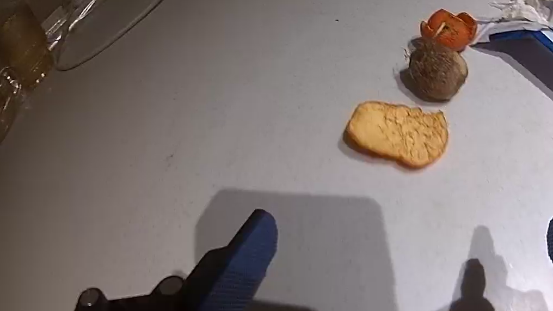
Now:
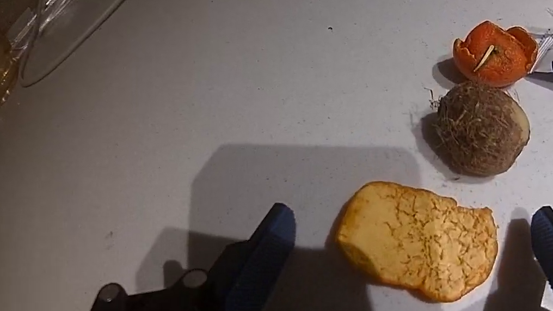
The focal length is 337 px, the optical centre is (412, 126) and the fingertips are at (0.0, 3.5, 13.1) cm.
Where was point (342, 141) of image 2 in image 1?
[345, 86]
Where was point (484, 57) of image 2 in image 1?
[438, 30]
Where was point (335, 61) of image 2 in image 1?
[339, 40]
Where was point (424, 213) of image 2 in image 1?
[402, 119]
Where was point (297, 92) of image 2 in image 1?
[314, 59]
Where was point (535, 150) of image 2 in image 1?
[476, 87]
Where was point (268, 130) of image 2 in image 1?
[288, 87]
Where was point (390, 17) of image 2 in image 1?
[378, 13]
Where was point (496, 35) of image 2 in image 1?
[447, 17]
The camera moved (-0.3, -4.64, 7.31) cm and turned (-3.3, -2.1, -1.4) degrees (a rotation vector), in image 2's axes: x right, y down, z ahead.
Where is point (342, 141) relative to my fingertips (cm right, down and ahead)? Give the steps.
Match in image 1: (345, 86)
Lens distortion: small
Without the rotation = (345, 86) rotated by (3.3, 2.1, 1.4) degrees = (358, 65)
Parallax in y = 65 − 141 = -76 px
Pixels from centre = 65 − 126 = -61 px
Depth = (focal length × move down − pixels from centre × move ahead) ÷ parallax = (337 × (-4.64) − (-61) × 7.31) ÷ (-76) = (-1563.68 − (-445.91)) ÷ (-76) = -1117.77 ÷ (-76) = 14.7 cm
Right of the camera = (x − centre x) × depth ÷ focal length = (342 − 412) × 14.7 ÷ 337 = -3.1 cm
Down from the camera = (y − centre y) × depth ÷ focal length = (141 − 126) × 14.7 ÷ 337 = 0.7 cm
Offset = (right, down, depth) − fingertips = (-3.1, 0.7, 14.7) − (0.0, 3.5, 13.1) = (-3.1, -2.8, 1.6) cm
Is that point where the fingertips would close? no
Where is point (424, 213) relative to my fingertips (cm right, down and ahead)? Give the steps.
Match in image 1: (402, 119)
Lens distortion: small
Without the rotation = (402, 119) rotated by (3.3, 2.1, 1.4) degrees = (415, 99)
Parallax in y = 99 − 213 = -114 px
Pixels from centre = 99 − 126 = -27 px
Depth = (focal length × move down − pixels from centre × move ahead) ÷ parallax = (337 × (-4.64) − (-27) × 7.31) ÷ (-114) = (-1563.68 − (-197.37)) ÷ (-114) = -1366.31 ÷ (-114) = 12.0 cm
Right of the camera = (x − centre x) × depth ÷ focal length = (424 − 412) × 12.0 ÷ 337 = 0.4 cm
Down from the camera = (y − centre y) × depth ÷ focal length = (213 − 126) × 12.0 ÷ 337 = 3.1 cm
Offset = (right, down, depth) − fingertips = (0.4, 3.1, 12.0) − (0.0, 3.5, 13.1) = (0.4, -0.4, -1.1) cm
Is that point where the fingertips would close? yes
